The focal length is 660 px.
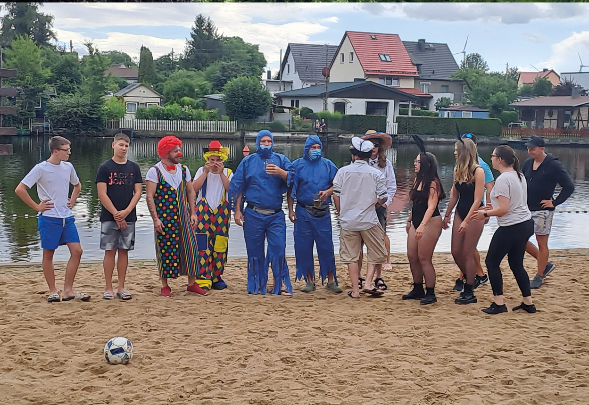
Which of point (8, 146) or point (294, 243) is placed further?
point (8, 146)

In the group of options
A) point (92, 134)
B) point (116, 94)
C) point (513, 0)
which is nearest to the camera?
point (513, 0)

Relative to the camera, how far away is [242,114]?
47.8m

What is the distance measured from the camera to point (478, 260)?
7641mm

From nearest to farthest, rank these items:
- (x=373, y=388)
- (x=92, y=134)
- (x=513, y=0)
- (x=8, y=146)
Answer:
(x=373, y=388) < (x=8, y=146) < (x=513, y=0) < (x=92, y=134)

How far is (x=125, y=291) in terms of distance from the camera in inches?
279

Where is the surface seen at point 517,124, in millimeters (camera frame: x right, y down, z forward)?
(19432, -6779, 57125)

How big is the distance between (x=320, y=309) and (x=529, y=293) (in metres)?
2.16

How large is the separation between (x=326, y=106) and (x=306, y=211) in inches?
1746

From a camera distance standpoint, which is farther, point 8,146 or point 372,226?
point 8,146

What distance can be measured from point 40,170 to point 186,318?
6.94 ft

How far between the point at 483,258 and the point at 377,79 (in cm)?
5160

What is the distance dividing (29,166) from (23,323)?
19.4m

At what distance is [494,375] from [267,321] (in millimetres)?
2224

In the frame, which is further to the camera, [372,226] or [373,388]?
[372,226]

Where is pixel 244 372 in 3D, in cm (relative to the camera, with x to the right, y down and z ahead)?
(-38, 130, 502)

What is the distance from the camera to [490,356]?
5.44 metres

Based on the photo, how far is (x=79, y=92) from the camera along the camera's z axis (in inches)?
1833

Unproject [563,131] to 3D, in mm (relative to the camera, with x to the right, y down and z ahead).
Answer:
(21175, -5609, 51656)

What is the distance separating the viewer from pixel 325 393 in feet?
15.2

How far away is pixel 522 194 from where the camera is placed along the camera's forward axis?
6473 millimetres

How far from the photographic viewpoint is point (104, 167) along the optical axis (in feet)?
22.4

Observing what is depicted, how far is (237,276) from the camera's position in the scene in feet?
27.8
